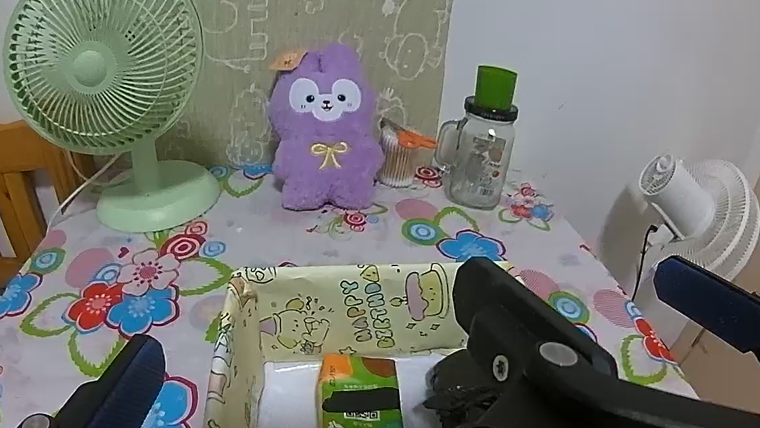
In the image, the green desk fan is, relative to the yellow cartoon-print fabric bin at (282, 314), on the left.
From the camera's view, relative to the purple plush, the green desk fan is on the left.
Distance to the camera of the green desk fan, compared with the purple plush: closer.
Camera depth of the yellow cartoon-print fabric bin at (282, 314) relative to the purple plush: closer.
